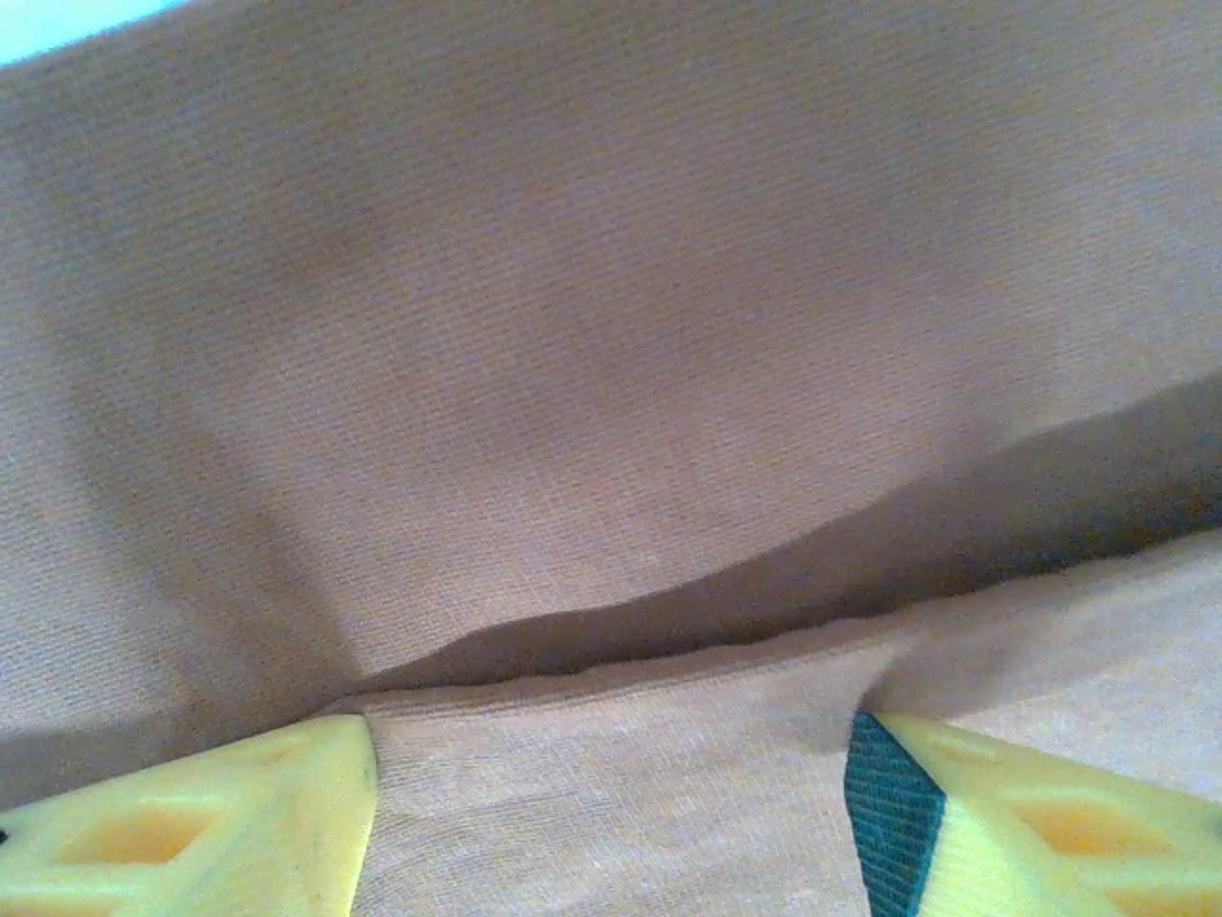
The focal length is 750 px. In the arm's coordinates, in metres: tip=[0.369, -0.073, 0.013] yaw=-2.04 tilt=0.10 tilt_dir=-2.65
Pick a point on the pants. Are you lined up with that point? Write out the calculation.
Pants: pixel (611, 344)
Where the gripper would land: (616, 750)
Error right in the image ~ 0.000 m
Error up in the image ~ 0.051 m
Image right, in the arm's axes = (cos(yaw), sin(yaw)) = (cos(-2.04), sin(-2.04)) = (-0.452, -0.892)
Image up, in the arm's axes = (-sin(yaw), cos(yaw)) = (0.892, -0.452)
Move = error right * image right + error up * image up = 0.000 * (-0.452, -0.892) + 0.051 * (0.892, -0.452) = (0.045, -0.023) m
New position = tip + move = (0.369, -0.073) + (0.045, -0.023) = (0.414, -0.096) m
Distance to move = sqrt(0.045**2 + (-0.023)**2) = 0.051 m
Lined up (within 0.02 m)? 0.051 >= 0.02, so no
